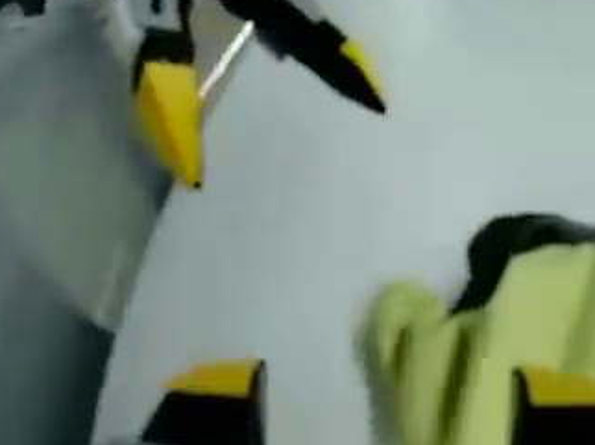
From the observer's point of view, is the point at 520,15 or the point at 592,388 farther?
the point at 520,15

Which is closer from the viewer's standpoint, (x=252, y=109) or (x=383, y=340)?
(x=383, y=340)

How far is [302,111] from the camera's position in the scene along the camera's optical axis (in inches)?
13.53

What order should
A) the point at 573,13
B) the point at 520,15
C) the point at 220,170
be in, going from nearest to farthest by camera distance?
the point at 220,170
the point at 520,15
the point at 573,13

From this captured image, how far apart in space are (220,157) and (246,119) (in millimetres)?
55

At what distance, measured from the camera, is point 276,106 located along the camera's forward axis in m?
0.352

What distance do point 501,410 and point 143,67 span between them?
200 mm

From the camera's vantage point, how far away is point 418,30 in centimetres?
47.6

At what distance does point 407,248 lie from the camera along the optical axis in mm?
244

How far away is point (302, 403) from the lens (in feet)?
0.605

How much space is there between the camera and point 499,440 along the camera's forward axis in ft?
0.419

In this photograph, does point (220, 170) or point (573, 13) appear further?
point (573, 13)

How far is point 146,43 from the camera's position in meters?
0.139

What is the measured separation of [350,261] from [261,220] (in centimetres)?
6.6

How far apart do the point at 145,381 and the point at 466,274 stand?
0.204 meters

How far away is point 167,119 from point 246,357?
0.428 feet

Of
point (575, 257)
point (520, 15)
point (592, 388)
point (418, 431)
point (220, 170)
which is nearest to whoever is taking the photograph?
point (592, 388)

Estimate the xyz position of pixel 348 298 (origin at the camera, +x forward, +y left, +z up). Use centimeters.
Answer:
(22.3, -2.9, -4.5)

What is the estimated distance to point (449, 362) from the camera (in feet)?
0.518

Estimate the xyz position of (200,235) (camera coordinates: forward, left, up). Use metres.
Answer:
(0.256, 0.066, -0.009)

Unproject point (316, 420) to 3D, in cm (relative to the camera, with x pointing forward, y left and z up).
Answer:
(17.8, -0.5, -10.0)

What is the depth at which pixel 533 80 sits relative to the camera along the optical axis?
393 millimetres

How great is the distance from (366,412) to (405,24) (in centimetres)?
50.5
